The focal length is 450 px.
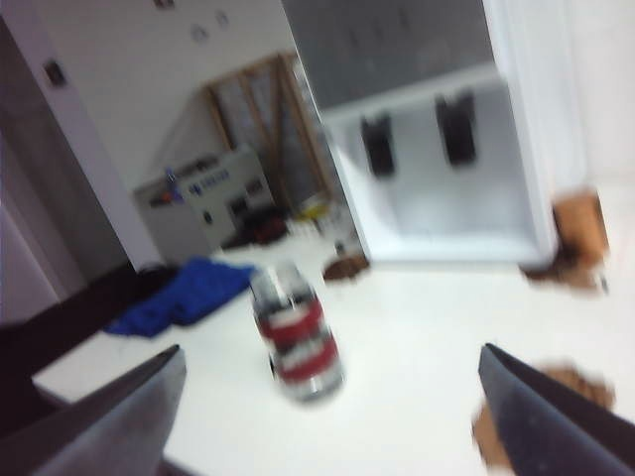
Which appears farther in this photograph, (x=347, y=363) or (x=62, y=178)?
(x=62, y=178)

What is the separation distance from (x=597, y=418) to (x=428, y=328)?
418 millimetres

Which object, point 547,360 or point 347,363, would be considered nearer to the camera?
point 547,360

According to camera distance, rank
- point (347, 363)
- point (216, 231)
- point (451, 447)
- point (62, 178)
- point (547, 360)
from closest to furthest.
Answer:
point (451, 447) < point (547, 360) < point (347, 363) < point (216, 231) < point (62, 178)

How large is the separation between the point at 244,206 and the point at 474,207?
158.4 centimetres

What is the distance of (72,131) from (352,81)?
6.498 ft

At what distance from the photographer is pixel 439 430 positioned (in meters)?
0.357

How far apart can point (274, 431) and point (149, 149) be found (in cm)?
193.0

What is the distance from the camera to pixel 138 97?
80.02 inches

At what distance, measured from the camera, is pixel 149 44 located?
6.675 feet

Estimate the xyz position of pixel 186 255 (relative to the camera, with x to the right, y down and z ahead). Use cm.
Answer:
(-67.2, 9.0, 221.2)

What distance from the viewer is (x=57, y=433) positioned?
0.232 ft

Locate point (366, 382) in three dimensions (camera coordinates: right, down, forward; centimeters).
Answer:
(4.2, 14.0, 43.6)

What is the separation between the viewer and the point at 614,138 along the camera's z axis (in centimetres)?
62.9

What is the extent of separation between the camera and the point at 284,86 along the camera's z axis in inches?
77.77

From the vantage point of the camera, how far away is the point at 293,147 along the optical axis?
2.086 meters

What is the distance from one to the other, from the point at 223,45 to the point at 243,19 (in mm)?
168

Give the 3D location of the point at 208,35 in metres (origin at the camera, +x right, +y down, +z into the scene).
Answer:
(-0.552, -0.974, 2.187)

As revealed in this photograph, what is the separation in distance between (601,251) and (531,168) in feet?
0.423

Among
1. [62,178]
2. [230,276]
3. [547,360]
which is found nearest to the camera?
[547,360]

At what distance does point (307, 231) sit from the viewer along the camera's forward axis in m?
0.897

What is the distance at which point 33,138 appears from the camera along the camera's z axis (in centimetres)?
344.9

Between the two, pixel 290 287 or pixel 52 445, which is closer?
pixel 52 445
